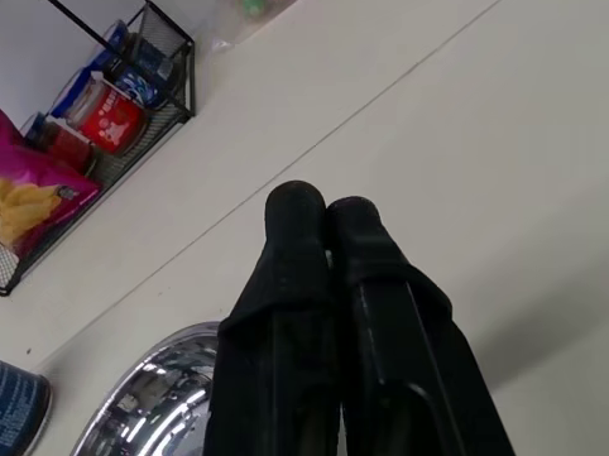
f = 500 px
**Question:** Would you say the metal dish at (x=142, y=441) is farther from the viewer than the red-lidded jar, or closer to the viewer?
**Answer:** Closer.

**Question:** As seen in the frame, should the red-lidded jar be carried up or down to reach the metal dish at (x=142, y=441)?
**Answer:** Down.

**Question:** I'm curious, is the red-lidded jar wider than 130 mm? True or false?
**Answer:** False.

